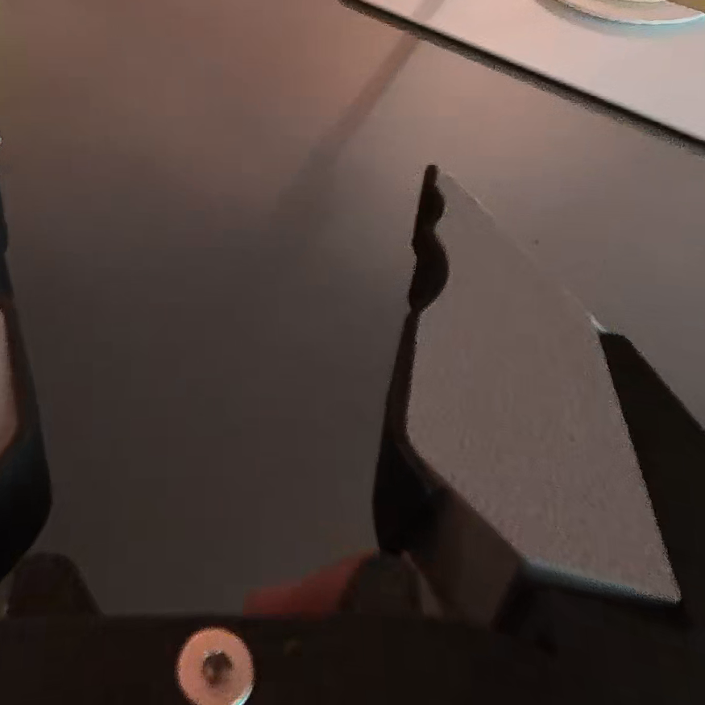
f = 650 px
- the surface at (313,205) distance to camera (mm): 227
- closest between the surface at (533,147) and the surface at (613,403): surface at (613,403)
- straight-line distance the surface at (3,570) to the surface at (482,74) (mm): 256
- camera range to the surface at (3,570) (mm): 72
- deeper object, the surface at (266,267) vs the surface at (225,654): surface at (266,267)
